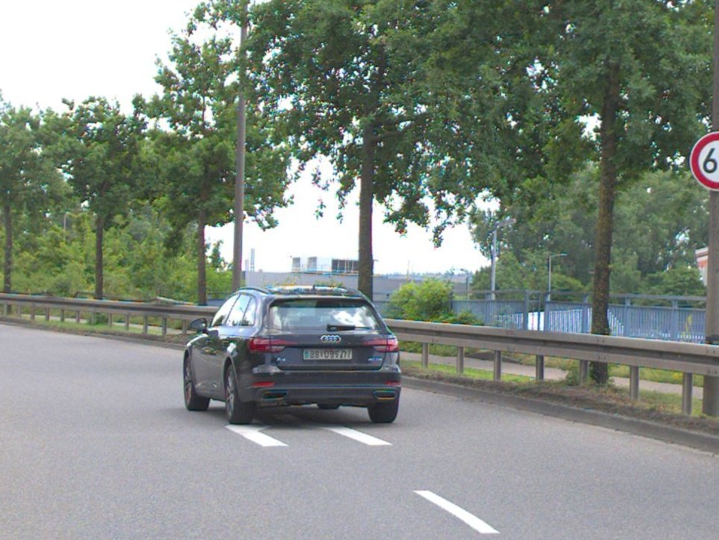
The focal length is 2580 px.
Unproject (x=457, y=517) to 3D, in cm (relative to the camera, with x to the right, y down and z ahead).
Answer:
(66, 164, 1719)

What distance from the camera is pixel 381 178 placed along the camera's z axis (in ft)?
144

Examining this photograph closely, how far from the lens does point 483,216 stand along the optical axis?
133ft

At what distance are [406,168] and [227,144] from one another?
908cm

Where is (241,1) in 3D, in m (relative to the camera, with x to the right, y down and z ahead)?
(-1.99, -4.47, 43.34)

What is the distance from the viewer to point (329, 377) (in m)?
25.5

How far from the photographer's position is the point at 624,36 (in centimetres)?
2964

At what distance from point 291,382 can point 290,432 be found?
69cm

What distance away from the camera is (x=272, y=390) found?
2602 cm

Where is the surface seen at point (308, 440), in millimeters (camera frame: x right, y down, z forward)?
(-491, 1638, 24848)

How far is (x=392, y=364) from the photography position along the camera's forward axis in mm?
25641

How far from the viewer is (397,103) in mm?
43740

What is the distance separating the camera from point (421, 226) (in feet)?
154

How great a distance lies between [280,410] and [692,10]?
807 centimetres

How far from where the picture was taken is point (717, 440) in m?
23.5
